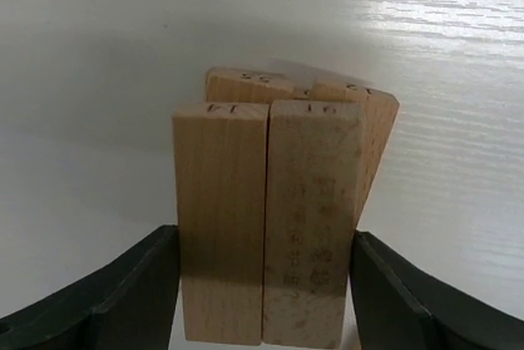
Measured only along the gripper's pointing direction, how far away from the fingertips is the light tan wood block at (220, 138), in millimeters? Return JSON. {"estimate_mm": 9}
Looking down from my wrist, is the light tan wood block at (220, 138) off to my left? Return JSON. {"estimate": true}
